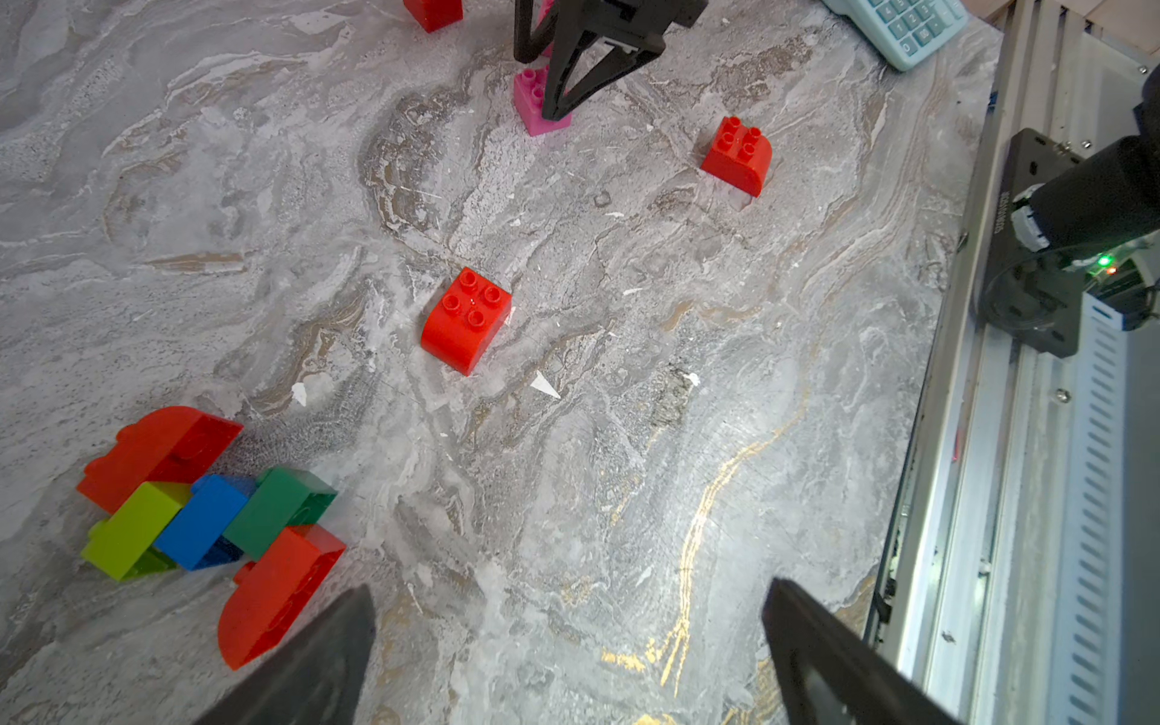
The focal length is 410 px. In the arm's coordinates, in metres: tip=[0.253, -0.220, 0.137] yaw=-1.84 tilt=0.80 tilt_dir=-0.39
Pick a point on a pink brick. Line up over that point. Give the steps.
Pink brick: pixel (529, 79)
Spot straight below the gripper: (539, 555)
Error right in the picture ~ -0.013 m
Error up in the picture ~ 0.273 m
Picture right, in the arm's axes = (cos(yaw), sin(yaw)) = (cos(-1.84), sin(-1.84)) = (-0.266, -0.964)
Picture up, in the arm's axes = (-sin(yaw), cos(yaw)) = (0.964, -0.266)
Move = error right * picture right + error up * picture up = -0.013 * (-0.266, -0.964) + 0.273 * (0.964, -0.266) = (0.267, -0.060) m
New position = tip + move = (0.253, -0.220) + (0.267, -0.060) = (0.520, -0.280) m
Distance to move = sqrt(0.267**2 + (-0.060)**2) = 0.274 m
Lined up already (within 0.02 m)? 0.274 >= 0.02, so no
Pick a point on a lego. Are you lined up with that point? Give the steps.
Lego: pixel (469, 315)
Spot straight below the gripper: (539, 555)
Error right in the picture ~ -0.042 m
Error up in the picture ~ 0.113 m
Picture right, in the arm's axes = (cos(yaw), sin(yaw)) = (cos(-1.84), sin(-1.84)) = (-0.266, -0.964)
Picture up, in the arm's axes = (-sin(yaw), cos(yaw)) = (0.964, -0.266)
Move = error right * picture right + error up * picture up = -0.042 * (-0.266, -0.964) + 0.113 * (0.964, -0.266) = (0.120, 0.010) m
New position = tip + move = (0.253, -0.220) + (0.120, 0.010) = (0.373, -0.210) m
Distance to move = sqrt(0.120**2 + 0.010**2) = 0.120 m
Lined up (within 0.02 m)? 0.120 >= 0.02, so no
